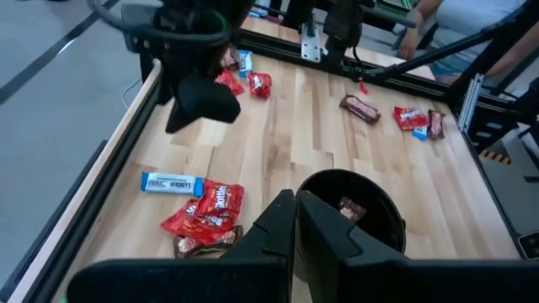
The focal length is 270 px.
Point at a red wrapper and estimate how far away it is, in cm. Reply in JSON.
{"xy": [410, 119], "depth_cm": 66.6}
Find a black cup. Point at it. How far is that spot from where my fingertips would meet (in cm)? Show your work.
Where the fingertips would meet: pixel (297, 201), depth ≈ 11.0 cm
Black cup: pixel (332, 184), depth ≈ 39.2 cm
Forward = object depth - fingertip depth = 39.2 - 11.0 = 28.2 cm
Right of the fingertips ≈ 7.6 cm
Down from the fingertips ≈ 2.5 cm
Total distance = √(forward² + right² + down²) = √(28.2² + 7.6² + 2.5²) = 29.3 cm
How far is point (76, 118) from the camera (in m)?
1.453
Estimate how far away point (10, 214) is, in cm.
110.4
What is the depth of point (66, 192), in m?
1.204
